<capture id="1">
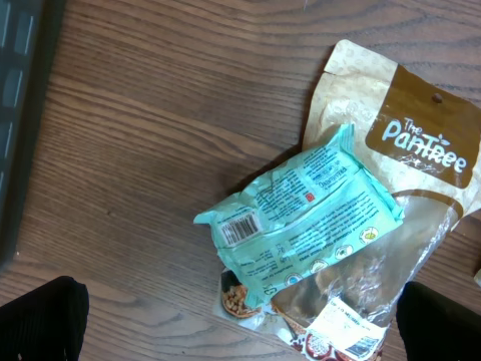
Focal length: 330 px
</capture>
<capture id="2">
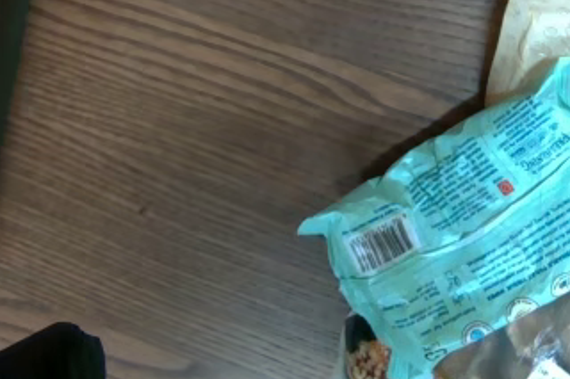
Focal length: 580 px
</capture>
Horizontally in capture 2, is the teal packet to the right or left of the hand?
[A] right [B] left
A
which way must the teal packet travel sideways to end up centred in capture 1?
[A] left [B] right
A
